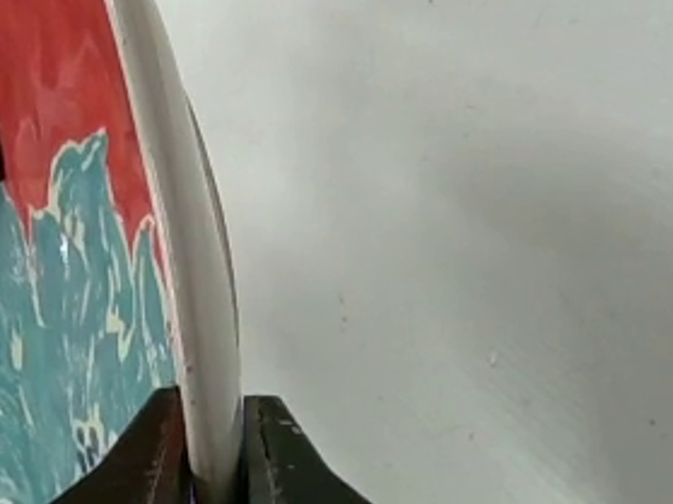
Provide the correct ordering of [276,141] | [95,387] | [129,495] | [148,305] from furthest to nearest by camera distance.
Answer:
[276,141] → [95,387] → [148,305] → [129,495]

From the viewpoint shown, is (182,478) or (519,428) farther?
(519,428)

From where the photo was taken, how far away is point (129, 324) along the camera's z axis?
0.177m

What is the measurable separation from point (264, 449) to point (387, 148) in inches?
9.81

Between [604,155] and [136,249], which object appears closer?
[136,249]

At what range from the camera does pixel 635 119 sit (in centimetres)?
26.7

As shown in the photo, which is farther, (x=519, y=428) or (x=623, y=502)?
(x=519, y=428)

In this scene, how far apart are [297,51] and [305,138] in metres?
0.038

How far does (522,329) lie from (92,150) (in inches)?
6.18

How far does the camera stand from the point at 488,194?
310 mm

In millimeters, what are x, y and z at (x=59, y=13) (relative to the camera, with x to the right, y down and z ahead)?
(-56, -48, 188)

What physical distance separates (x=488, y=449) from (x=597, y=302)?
61 millimetres

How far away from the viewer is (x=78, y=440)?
208 mm

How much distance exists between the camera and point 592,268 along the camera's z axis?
10.84 inches

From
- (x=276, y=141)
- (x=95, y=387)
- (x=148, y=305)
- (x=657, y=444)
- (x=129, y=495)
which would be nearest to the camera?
(x=129, y=495)

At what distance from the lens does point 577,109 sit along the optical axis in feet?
0.929

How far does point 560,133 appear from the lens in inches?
11.32

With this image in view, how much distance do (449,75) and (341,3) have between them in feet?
0.249

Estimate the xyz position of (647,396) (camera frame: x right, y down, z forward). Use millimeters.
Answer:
(80, 38, 258)

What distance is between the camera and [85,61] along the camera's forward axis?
0.182 m

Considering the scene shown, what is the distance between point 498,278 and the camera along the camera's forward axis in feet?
0.996

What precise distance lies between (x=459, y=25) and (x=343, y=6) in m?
0.070

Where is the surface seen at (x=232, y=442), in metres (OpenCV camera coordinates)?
(-0.013, 0.023, 0.114)
